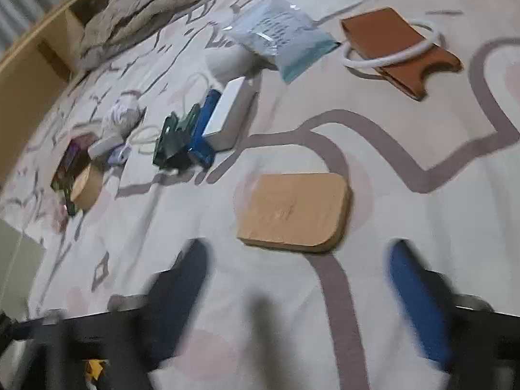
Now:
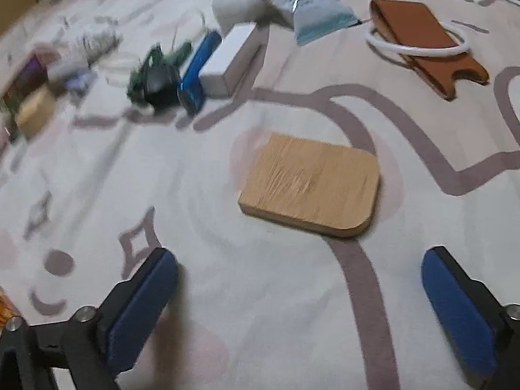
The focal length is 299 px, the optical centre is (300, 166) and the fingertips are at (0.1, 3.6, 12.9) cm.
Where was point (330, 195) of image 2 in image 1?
[304, 218]
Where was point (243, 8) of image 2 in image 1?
[234, 63]
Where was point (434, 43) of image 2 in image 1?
[401, 46]
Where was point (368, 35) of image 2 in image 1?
[342, 58]
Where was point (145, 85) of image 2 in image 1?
[165, 152]
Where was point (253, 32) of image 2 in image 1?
[243, 85]
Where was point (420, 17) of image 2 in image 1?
[388, 22]
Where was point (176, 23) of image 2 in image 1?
[184, 88]
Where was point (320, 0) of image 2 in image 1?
[295, 36]
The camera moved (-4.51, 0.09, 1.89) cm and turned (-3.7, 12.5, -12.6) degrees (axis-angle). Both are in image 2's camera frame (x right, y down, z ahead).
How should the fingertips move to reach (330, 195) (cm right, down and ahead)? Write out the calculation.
In image 1: (304, 218)
Lens distortion: small
Corrected for the turn = (304, 218) rotated by (3.7, -12.5, 12.6) degrees = (229, 192)
Parallax in x = 229 − 330 = -101 px
Pixels from centre = 229 − 300 = -71 px
Depth = (focal length × move right − pixels from centre × move ahead) ÷ parallax = (299 × (-4.51) − (-71) × 1.89) ÷ (-101) = (-1348.49 − (-134.19)) ÷ (-101) = -1214.3 ÷ (-101) = 12.0 cm
Right of the camera = (x − centre x) × depth ÷ focal length = (330 − 300) × 12.0 ÷ 299 = 1.2 cm
Down from the camera = (y − centre y) × depth ÷ focal length = (195 − 166) × 12.0 ÷ 299 = 1.2 cm
Offset = (right, down, depth) − fingertips = (1.2, 1.2, 12.0) − (0.1, 3.6, 12.9) = (1.1, -2.4, -0.9) cm
Would closing now pinch that exact spot? no
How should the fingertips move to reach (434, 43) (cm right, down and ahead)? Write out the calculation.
In image 1: (401, 46)
Lens distortion: too large to triangulate
Depth by eye ≈ 17.9 cm
Right of the camera ≈ 9.3 cm
Down from the camera ≈ -8.5 cm
Offset = (right, down, depth) − fingertips = (9.3, -8.5, 17.9) − (0.1, 3.6, 12.9) = (9.2, -12.1, 5.0) cm
Would closing now pinch that exact spot? no
